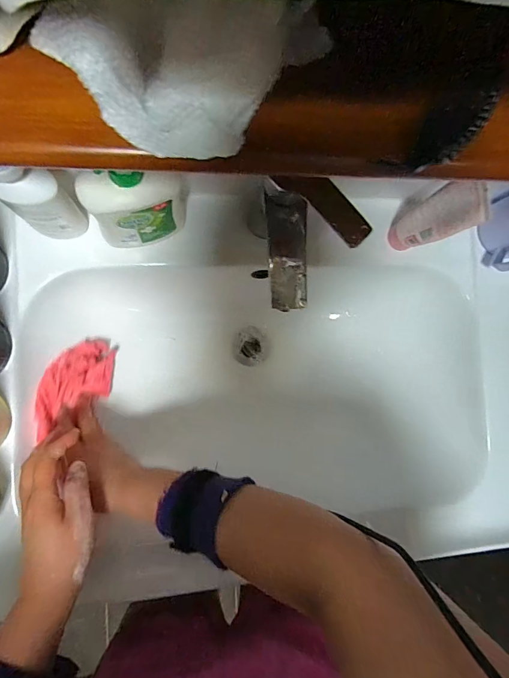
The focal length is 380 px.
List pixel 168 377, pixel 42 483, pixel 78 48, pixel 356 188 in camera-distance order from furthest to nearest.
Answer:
pixel 168 377
pixel 356 188
pixel 42 483
pixel 78 48

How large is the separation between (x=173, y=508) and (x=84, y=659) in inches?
13.53

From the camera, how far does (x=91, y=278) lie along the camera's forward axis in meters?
0.490

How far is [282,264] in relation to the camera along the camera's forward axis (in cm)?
37.3

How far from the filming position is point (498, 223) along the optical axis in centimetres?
50.9

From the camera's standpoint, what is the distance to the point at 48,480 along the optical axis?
0.350 meters

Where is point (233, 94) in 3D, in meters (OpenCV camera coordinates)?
(-0.010, -0.118, 0.182)

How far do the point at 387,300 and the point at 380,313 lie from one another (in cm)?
2.4

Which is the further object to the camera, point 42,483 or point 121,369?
point 121,369

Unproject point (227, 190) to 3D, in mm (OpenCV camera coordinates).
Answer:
(-39, -215, 544)

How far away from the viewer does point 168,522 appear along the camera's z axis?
14.05 inches

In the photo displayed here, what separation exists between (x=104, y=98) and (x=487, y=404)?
0.576m

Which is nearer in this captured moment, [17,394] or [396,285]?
[17,394]

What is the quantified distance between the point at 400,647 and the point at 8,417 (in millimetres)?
415

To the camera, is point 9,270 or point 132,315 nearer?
point 9,270

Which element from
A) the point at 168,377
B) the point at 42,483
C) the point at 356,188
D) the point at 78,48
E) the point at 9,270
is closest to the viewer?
the point at 78,48

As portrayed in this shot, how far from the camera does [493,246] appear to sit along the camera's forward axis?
0.515 metres

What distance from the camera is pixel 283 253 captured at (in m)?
0.374

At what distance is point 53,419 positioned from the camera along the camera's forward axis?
17.88 inches

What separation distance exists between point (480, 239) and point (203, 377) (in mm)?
463

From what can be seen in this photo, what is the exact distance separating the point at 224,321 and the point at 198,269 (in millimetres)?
96

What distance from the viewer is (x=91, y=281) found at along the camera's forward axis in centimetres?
49.3

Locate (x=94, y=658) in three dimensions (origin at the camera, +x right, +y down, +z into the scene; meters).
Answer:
(-0.218, 0.437, 0.514)
